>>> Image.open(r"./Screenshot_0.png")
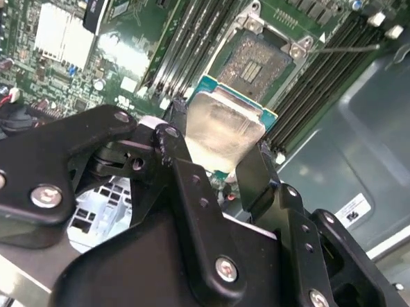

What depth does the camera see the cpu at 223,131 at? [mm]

145 mm

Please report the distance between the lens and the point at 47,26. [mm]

224 mm

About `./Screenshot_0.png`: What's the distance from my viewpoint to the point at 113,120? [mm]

99 mm

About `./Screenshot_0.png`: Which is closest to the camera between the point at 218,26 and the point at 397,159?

The point at 397,159

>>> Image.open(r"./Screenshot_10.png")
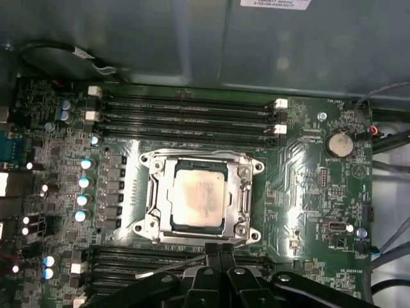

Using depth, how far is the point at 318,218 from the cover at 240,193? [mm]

68 mm

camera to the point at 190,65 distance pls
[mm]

180 mm

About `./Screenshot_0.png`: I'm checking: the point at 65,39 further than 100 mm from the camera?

Yes

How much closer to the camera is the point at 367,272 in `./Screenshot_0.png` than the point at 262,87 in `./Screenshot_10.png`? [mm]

118 mm

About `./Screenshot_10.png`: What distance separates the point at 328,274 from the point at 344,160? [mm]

94 mm

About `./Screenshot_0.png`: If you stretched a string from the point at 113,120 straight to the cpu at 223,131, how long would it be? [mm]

63 mm

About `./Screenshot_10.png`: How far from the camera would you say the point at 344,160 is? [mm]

211 mm

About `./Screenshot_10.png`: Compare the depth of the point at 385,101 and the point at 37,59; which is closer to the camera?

The point at 37,59

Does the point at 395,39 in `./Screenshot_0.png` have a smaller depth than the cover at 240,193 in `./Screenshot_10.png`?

No

